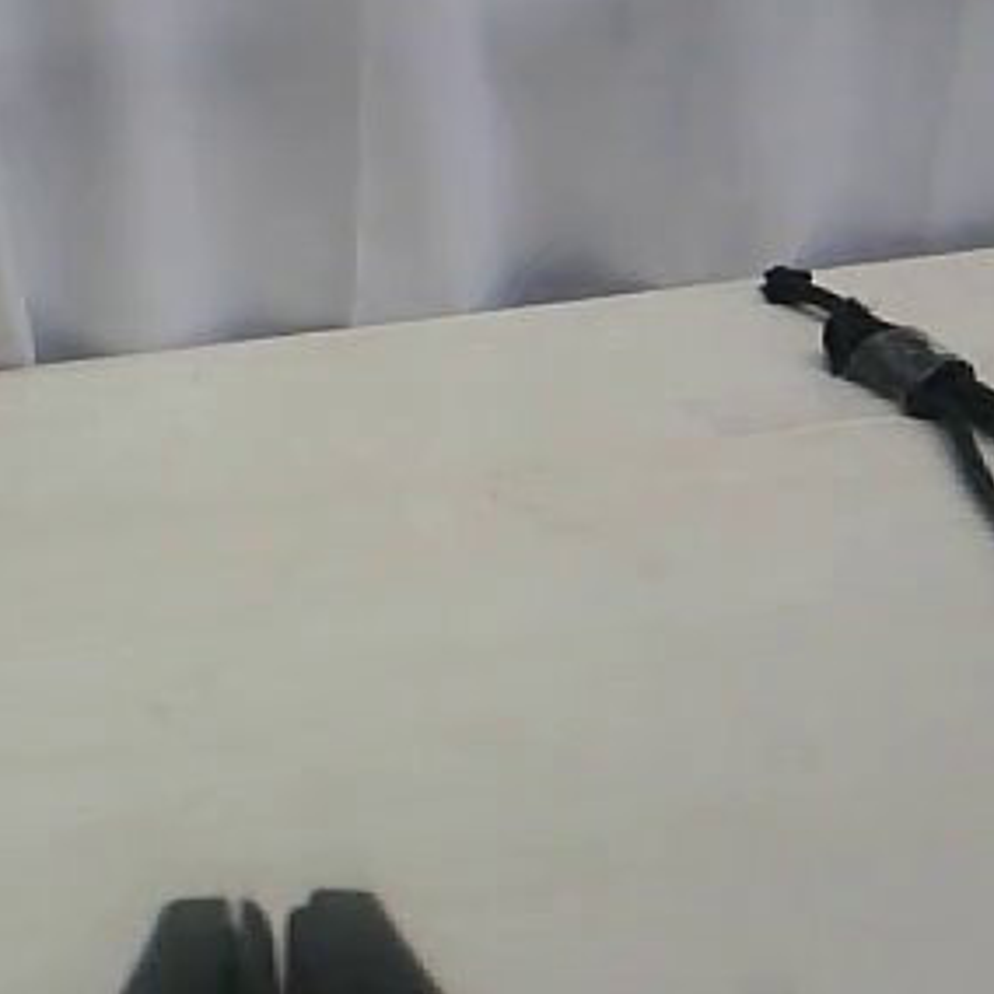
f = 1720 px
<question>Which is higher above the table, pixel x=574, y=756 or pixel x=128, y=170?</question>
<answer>pixel x=128, y=170</answer>
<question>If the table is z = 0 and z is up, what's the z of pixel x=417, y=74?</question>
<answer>0.097 m</answer>
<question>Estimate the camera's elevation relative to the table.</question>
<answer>0.272 m</answer>
